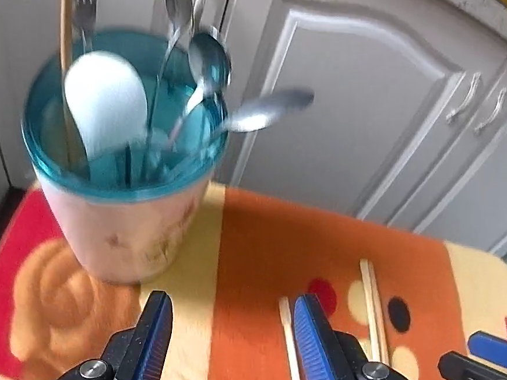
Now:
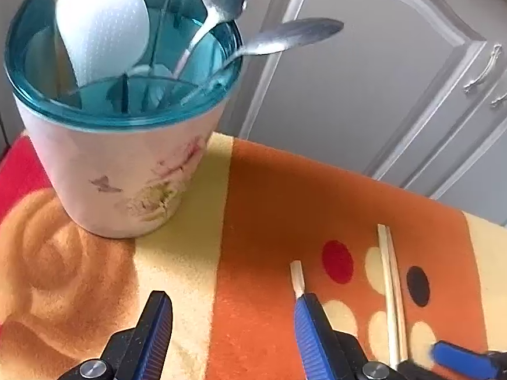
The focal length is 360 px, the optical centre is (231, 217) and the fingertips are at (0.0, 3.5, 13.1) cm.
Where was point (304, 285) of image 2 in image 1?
[291, 319]
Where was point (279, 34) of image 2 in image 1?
[259, 106]
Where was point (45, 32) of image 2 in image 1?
[55, 103]
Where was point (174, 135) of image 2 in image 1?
[172, 203]
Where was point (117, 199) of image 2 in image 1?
[125, 253]
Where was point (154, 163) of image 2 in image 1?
[156, 224]
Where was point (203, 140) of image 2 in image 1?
[197, 198]
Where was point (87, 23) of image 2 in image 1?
[92, 104]
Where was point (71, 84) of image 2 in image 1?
[81, 155]
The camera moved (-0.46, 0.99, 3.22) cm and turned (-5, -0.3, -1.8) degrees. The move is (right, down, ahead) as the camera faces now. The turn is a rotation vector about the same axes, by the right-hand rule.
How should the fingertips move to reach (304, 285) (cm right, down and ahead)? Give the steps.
In image 1: (291, 319)
Lens distortion: small
Without the rotation = (291, 319) rotated by (5, 0.3, 1.8) degrees = (289, 288)
Disparity in x = 289 - 304 = -15 px
Pixels from centre = 289 - 231 = 58 px
Depth = (focal length * move right - pixels from centre * move ahead) / disparity = (360 * (-0.46) - 58 * 3.22) / (-15) = (-165.6 - 186.76) / (-15) = -352.36 / (-15) = 23.5 cm
Right of the camera ~ 4.8 cm
Down from the camera ~ 4.6 cm
Offset = (right, down, depth) - fingertips = (4.8, 4.6, 23.5) - (0.0, 3.5, 13.1) = (4.8, 1.1, 10.4) cm
Between the fingers? no
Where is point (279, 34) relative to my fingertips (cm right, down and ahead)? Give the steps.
In image 1: (259, 106)
Lens distortion: too large to triangulate
Depth ~ 15.1 cm
Right of the camera ~ 2.2 cm
Down from the camera ~ -8.5 cm
Offset = (right, down, depth) - fingertips = (2.2, -8.5, 15.1) - (0.0, 3.5, 13.1) = (2.2, -12.0, 2.0) cm
Between the fingers? no
